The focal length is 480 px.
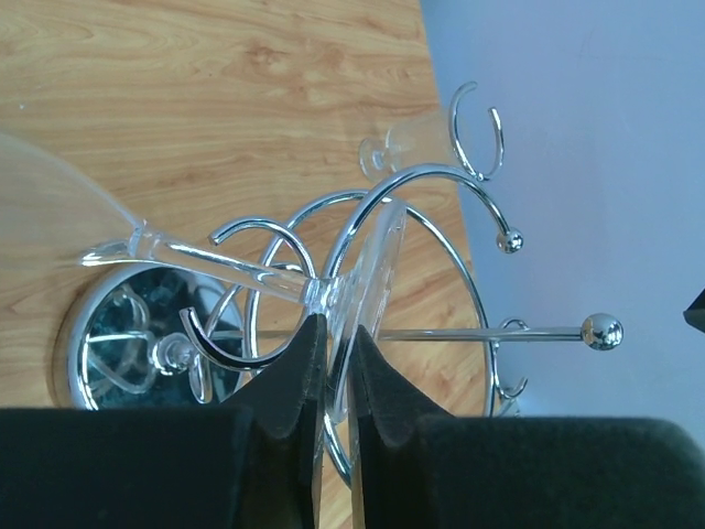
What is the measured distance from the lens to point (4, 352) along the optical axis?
279 mm

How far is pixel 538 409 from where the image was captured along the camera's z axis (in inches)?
33.34

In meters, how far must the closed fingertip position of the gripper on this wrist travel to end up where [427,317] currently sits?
0.522

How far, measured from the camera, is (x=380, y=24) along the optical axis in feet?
2.105

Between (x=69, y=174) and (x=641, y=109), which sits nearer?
(x=69, y=174)

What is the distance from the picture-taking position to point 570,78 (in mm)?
693

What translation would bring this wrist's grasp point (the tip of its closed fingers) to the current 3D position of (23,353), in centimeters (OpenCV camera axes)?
(-20.0, 3.5, 13.8)

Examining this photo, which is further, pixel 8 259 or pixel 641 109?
pixel 641 109

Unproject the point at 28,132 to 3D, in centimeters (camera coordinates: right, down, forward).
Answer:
(-21.2, -8.6, 30.1)

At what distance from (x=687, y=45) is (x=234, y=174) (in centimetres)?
59.0

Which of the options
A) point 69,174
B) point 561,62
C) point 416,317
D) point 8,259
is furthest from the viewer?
point 561,62

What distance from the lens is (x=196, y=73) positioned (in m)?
0.407

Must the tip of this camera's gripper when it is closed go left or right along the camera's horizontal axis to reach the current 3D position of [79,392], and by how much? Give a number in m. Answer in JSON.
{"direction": "left", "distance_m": 0.171}

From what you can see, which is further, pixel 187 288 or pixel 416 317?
pixel 416 317

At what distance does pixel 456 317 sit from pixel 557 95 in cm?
36.0

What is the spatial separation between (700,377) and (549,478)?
82.4cm

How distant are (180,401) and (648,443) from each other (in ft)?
1.183

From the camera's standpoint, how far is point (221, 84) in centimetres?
42.7

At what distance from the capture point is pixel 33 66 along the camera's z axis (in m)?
0.307

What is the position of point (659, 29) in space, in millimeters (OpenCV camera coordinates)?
(393, -302, 619)

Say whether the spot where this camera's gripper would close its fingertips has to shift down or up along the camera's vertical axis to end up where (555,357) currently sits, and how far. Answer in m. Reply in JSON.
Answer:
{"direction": "down", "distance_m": 0.136}

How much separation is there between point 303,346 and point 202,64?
375mm

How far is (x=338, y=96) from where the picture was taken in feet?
1.821

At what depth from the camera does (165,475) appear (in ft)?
0.100

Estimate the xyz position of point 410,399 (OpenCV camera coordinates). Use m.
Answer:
(0.010, 0.024, 0.084)

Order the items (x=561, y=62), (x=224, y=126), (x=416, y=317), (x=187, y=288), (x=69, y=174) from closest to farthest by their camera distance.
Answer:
1. (x=69, y=174)
2. (x=187, y=288)
3. (x=224, y=126)
4. (x=416, y=317)
5. (x=561, y=62)

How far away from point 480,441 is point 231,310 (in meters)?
0.370
